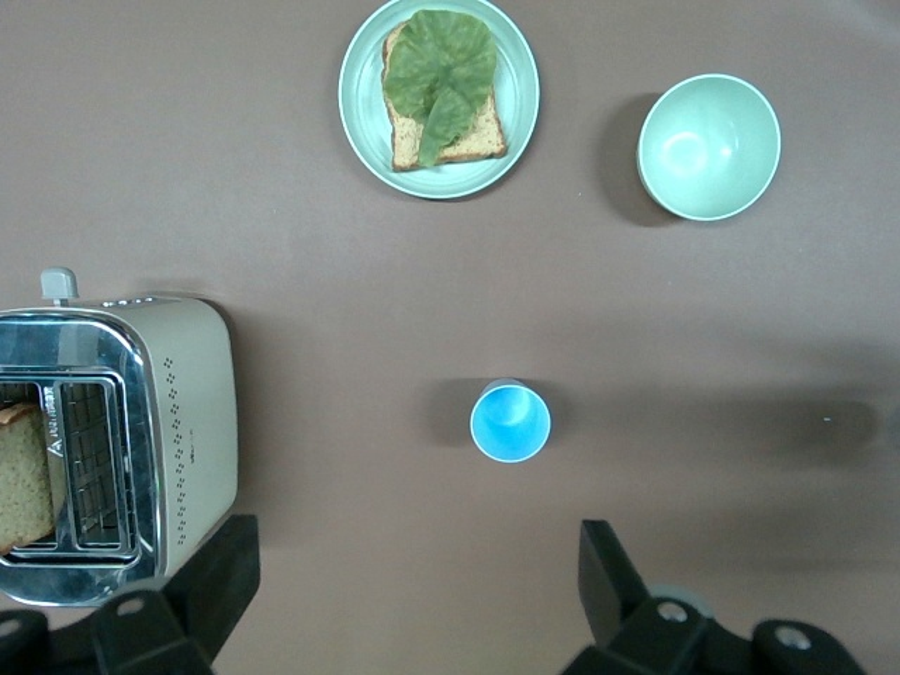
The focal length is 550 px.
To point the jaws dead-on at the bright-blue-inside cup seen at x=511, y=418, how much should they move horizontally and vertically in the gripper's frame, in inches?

right 2.8 in / down 2.3 in

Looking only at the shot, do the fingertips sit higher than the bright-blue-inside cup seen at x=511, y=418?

no

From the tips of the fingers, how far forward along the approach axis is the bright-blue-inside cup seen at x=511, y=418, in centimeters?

around 43.0 cm

